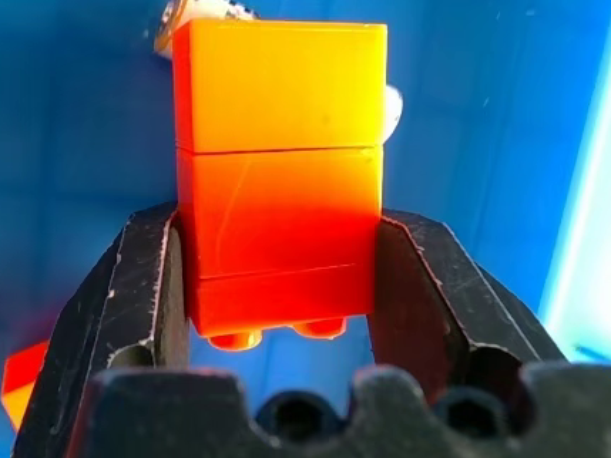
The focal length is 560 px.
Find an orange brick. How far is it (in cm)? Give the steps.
Pixel: (261, 86)
Edges: (280, 22), (280, 150)
Apparent size = 150 - 22 = 128 px
Physical size ≈ 1.9 cm
Depth = focal length * physical size / apparent size = 560 * 1.9 / 128 = 8.3 cm
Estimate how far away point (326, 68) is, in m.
0.09
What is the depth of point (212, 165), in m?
0.09
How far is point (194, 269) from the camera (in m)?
0.09
